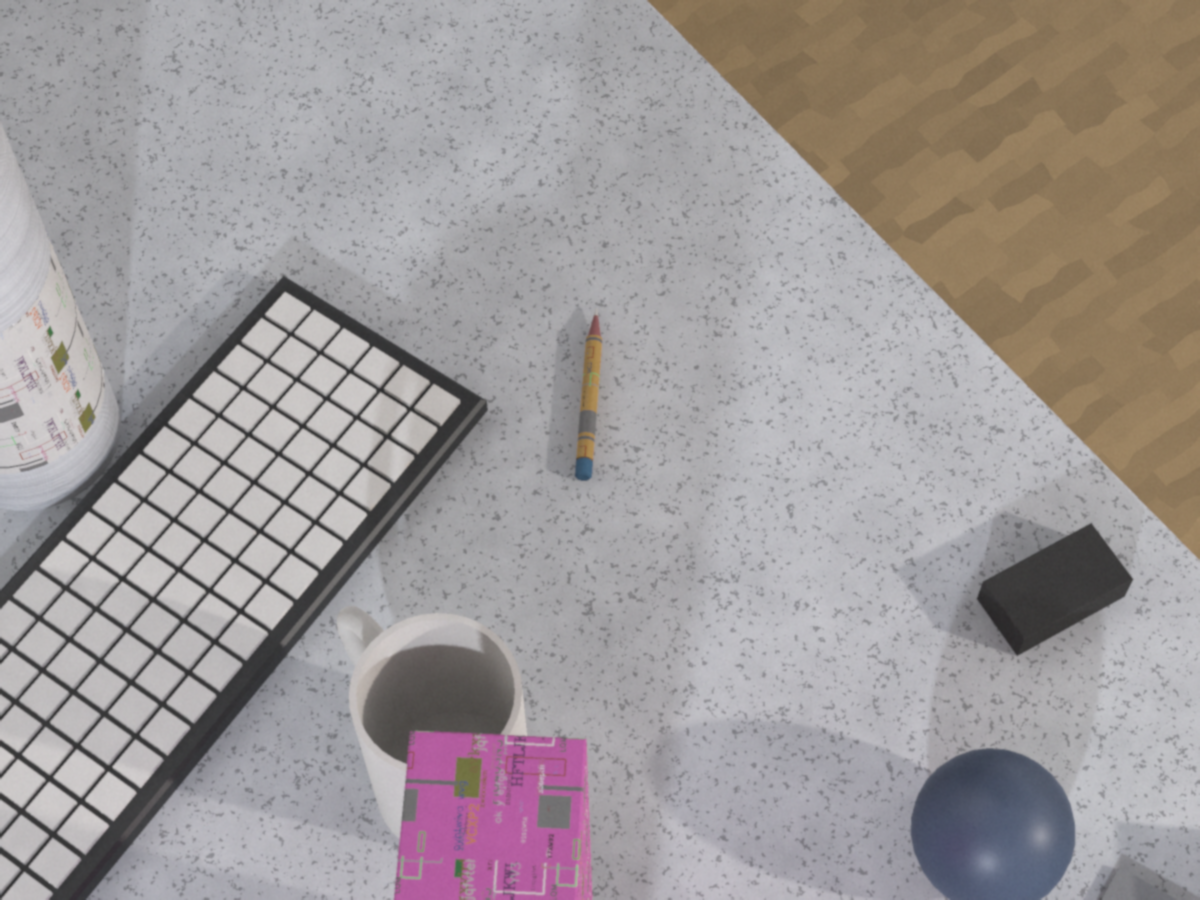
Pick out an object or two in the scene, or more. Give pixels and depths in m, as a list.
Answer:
- block (1054, 589): 1.032 m

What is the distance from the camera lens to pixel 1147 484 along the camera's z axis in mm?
1887

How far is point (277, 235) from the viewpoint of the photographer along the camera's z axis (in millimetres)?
1153

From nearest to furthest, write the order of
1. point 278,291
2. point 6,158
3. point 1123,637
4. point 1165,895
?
point 6,158 < point 1165,895 < point 1123,637 < point 278,291

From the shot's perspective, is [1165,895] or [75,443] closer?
[1165,895]

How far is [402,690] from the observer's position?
3.215 ft

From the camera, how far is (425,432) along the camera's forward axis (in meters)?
1.078

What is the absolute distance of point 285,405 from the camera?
3.563 feet

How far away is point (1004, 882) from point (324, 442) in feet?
1.275

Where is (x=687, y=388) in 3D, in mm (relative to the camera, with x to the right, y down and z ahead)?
(44, -31, 1108)

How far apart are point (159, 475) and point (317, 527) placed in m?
0.084

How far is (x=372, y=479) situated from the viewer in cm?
106.6

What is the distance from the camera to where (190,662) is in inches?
40.24

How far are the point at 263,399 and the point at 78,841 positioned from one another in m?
0.238

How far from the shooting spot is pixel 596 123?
1186 mm

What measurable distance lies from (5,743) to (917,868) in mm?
421

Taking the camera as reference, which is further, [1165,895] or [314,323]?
[314,323]

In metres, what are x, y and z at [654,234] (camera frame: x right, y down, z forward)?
(0.029, -0.113, 1.152)
